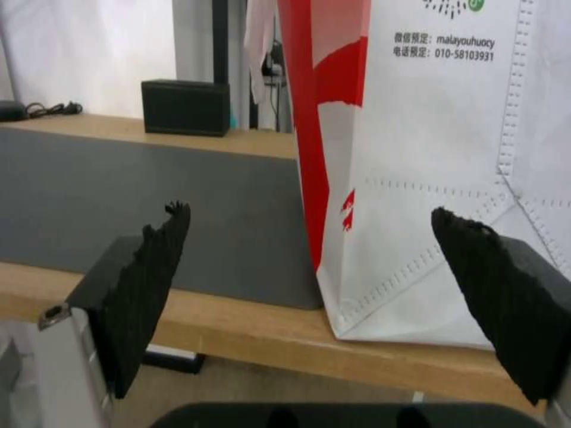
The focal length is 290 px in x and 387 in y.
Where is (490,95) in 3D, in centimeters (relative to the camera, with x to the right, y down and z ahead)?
(12.3, -5.3, 17.2)

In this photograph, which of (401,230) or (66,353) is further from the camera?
(401,230)

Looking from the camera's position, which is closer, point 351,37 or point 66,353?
point 66,353

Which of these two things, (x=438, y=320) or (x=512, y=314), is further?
(x=438, y=320)

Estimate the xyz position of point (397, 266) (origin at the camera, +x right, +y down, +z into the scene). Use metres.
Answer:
(0.074, 0.027, 0.194)

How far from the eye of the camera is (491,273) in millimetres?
92

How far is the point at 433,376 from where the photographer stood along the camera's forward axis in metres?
0.192

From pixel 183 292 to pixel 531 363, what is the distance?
22.5cm

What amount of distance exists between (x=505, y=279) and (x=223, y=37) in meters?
0.973

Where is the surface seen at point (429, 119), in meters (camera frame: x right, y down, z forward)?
(0.089, -0.044, 0.179)

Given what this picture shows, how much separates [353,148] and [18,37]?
1.146m

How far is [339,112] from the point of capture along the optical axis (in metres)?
0.186

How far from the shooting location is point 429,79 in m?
0.174

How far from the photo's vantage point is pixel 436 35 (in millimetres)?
169

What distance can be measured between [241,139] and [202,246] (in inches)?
18.31

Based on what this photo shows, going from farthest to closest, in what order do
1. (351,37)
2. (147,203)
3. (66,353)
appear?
(147,203) → (351,37) → (66,353)

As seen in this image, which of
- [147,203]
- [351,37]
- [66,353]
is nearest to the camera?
[66,353]

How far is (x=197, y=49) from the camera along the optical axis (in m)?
0.951

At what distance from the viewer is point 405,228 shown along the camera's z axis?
19.1 cm

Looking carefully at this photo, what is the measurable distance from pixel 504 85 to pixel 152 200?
39.3 centimetres

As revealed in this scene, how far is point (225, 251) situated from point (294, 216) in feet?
0.344

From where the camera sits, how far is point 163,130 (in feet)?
2.405

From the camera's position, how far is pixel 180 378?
3.748ft
